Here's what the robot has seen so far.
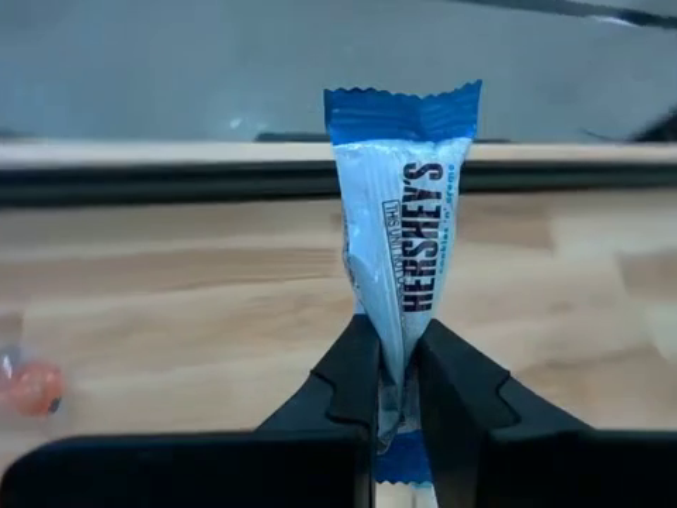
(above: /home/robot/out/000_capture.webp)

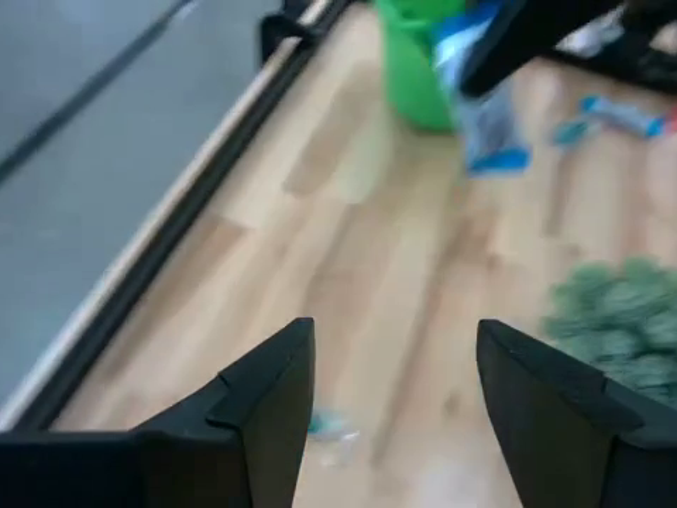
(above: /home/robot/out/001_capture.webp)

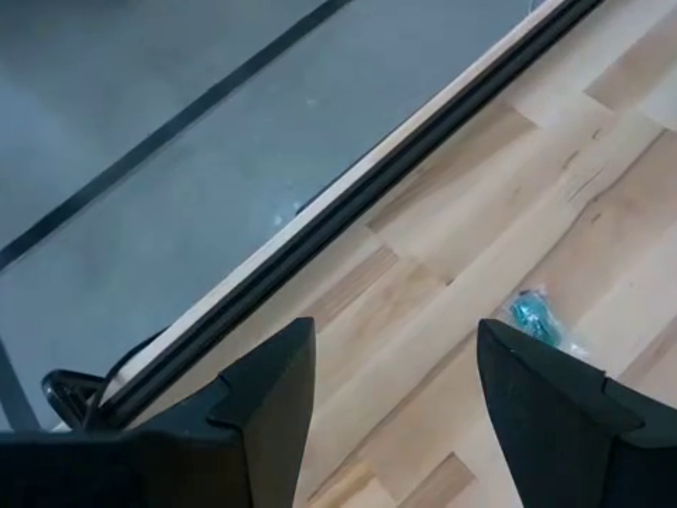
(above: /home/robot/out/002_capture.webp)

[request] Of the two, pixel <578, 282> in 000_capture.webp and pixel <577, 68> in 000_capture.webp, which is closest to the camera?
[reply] Pixel <578, 282> in 000_capture.webp
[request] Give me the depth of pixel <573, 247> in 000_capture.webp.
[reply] 1.1 feet
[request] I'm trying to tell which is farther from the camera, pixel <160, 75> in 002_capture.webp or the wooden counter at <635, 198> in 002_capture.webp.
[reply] Pixel <160, 75> in 002_capture.webp
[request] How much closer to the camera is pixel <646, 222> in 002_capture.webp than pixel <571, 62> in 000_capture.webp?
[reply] 4.2 feet
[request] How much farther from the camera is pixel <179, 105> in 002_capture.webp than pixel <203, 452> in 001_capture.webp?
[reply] 5.2 feet
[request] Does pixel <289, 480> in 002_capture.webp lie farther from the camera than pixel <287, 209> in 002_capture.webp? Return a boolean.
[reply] False
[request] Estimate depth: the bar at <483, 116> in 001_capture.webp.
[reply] 0.7 feet
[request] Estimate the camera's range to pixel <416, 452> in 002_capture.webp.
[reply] 1.1 feet
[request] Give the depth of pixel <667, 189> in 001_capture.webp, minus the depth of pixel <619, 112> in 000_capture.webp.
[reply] -3.6 feet
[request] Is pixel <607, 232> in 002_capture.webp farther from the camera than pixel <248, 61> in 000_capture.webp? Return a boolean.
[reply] False
